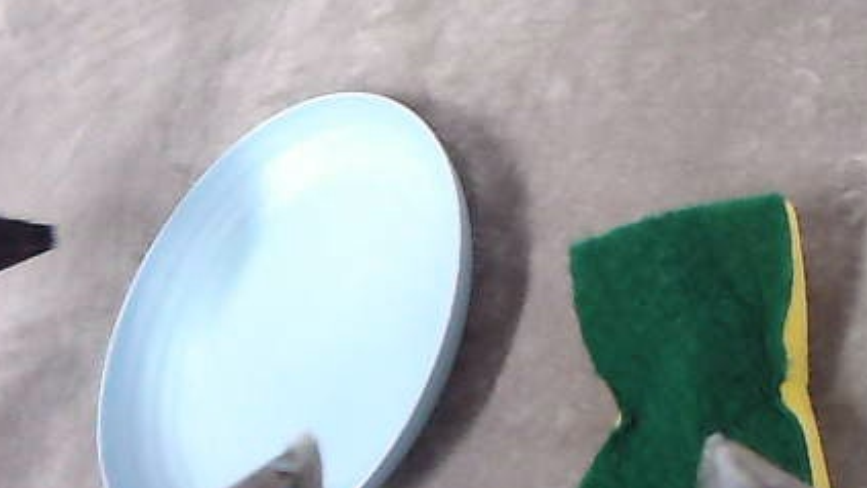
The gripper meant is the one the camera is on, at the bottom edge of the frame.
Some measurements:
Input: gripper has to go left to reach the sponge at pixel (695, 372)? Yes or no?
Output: No
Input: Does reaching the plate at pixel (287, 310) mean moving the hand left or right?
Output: Left
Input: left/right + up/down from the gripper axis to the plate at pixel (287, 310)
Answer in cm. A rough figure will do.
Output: 10 centimetres to the left, 8 centimetres down
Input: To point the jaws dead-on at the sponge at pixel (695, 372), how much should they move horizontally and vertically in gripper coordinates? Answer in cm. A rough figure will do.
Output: 5 centimetres to the right, 4 centimetres down
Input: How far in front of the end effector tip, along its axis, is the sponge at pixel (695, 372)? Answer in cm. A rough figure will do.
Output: 10 centimetres
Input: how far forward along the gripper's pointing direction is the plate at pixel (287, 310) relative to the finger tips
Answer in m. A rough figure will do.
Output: 0.26 metres
